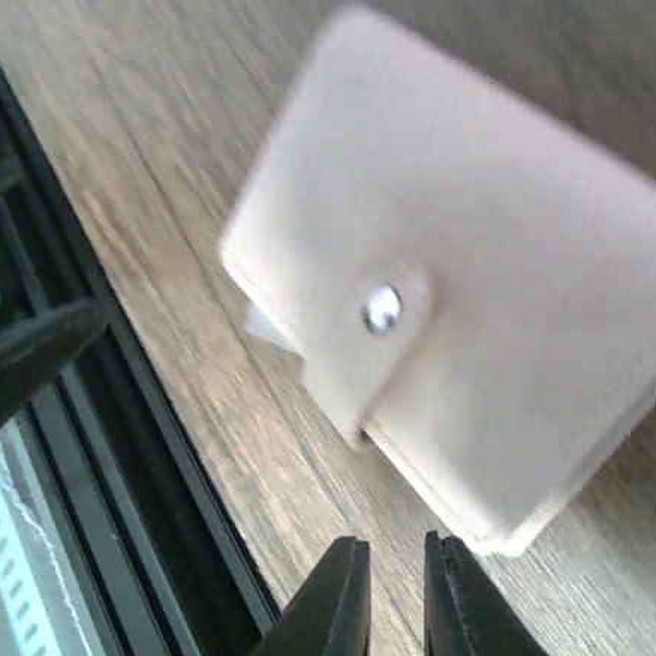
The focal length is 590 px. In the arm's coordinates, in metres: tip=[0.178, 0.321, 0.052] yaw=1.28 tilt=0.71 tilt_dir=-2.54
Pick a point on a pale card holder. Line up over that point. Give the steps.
Pale card holder: at (562, 288)
Spot straight below the gripper: (475, 527)
Gap right in the picture ≈ 0.018 m
Gap up in the picture ≈ 0.047 m
Picture right, in the arm's axes = (cos(yaw), sin(yaw)) = (cos(1.28), sin(1.28)) = (0.287, 0.958)
Picture up, in the arm's axes = (-sin(yaw), cos(yaw)) = (-0.958, 0.287)
Move = gap right * picture right + gap up * picture up = 0.018 * (0.287, 0.958) + 0.047 * (-0.958, 0.287) = (-0.040, 0.031) m
Goal = tip + move = (0.178, 0.321) + (-0.040, 0.031) = (0.138, 0.352) m
Distance to move = sqrt((-0.040)^2 + 0.031^2) = 0.051 m
Lined up already (within 0.02 m)? 0.051 >= 0.02, so no
